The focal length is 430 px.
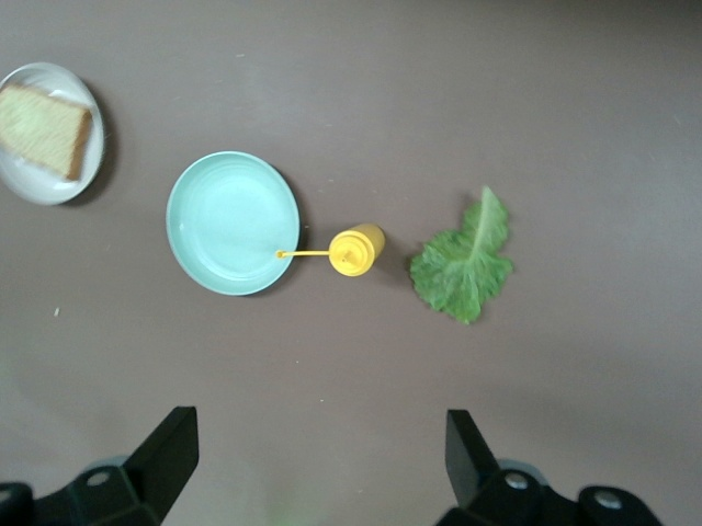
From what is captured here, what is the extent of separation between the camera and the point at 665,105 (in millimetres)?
479

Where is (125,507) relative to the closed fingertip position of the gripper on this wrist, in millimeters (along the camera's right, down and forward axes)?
(-41, -5, -69)

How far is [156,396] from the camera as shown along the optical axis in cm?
68.5

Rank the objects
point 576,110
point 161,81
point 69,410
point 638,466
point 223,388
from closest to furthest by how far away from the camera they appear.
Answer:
point 576,110
point 638,466
point 161,81
point 223,388
point 69,410

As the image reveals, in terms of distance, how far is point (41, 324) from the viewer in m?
0.712

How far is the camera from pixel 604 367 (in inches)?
21.03

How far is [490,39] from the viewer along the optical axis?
0.506 m

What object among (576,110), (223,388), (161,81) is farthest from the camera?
(223,388)

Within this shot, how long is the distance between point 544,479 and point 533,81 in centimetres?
51.7

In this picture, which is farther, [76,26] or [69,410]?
[69,410]

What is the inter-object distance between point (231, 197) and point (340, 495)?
18.65 inches

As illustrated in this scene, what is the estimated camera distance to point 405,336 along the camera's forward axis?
1.914ft

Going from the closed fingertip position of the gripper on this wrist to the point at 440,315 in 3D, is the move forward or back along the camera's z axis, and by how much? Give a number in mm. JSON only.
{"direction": "forward", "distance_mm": 405}

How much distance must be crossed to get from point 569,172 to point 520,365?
0.252 m

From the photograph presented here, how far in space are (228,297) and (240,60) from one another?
0.333 meters

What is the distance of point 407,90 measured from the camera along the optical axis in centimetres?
53.5

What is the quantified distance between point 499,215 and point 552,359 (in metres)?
0.203

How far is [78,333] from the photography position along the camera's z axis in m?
0.699

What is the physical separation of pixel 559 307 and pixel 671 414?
19.1 cm

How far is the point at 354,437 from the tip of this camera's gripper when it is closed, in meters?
0.498

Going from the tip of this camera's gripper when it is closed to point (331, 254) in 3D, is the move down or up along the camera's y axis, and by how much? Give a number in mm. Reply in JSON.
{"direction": "up", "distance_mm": 70}

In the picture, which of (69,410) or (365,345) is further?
(69,410)

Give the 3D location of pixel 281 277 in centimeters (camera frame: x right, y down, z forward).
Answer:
(-10.4, 1.8, 60.9)

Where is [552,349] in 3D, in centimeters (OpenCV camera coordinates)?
(25.6, 10.8, 54.5)

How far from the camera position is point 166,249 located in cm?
64.1

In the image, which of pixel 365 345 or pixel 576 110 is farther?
pixel 365 345

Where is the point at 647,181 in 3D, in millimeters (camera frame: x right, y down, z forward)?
(345, -98, 494)
